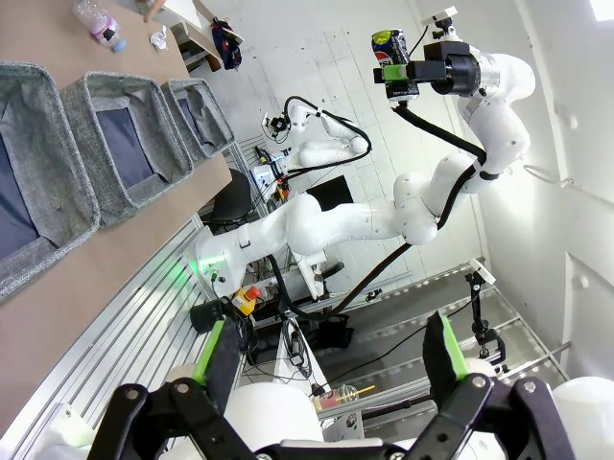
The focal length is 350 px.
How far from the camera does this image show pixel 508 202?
9.426 ft

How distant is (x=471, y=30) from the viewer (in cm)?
223.4

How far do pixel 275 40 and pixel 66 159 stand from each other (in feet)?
11.283

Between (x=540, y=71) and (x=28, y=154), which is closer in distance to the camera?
(x=28, y=154)

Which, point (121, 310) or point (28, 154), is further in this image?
point (121, 310)

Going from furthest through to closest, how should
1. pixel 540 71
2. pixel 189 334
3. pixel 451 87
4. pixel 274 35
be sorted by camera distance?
pixel 274 35
pixel 540 71
pixel 189 334
pixel 451 87

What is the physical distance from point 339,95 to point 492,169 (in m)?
3.101

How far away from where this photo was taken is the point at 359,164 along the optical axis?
367.5cm

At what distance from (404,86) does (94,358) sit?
0.681 m

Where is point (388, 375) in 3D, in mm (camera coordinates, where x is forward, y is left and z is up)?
(3170, -769, -1370)

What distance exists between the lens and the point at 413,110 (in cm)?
341.8

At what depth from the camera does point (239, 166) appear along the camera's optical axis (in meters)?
1.949

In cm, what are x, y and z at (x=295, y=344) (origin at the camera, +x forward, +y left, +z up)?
(128.5, 5.2, -41.6)

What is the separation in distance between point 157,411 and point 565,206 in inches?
103.72

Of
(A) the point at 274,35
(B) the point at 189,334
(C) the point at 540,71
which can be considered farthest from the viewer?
(A) the point at 274,35

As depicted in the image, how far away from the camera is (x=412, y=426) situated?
233.8 centimetres

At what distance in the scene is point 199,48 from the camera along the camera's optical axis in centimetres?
269.8

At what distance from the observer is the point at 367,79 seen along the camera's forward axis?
3.324 meters

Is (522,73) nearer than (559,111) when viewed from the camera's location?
Yes

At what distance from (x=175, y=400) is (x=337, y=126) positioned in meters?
2.132

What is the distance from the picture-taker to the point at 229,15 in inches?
120.70

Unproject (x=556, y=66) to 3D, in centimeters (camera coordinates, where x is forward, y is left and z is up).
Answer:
(150.3, -146.2, 100.1)

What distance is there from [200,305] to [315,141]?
4.874 ft
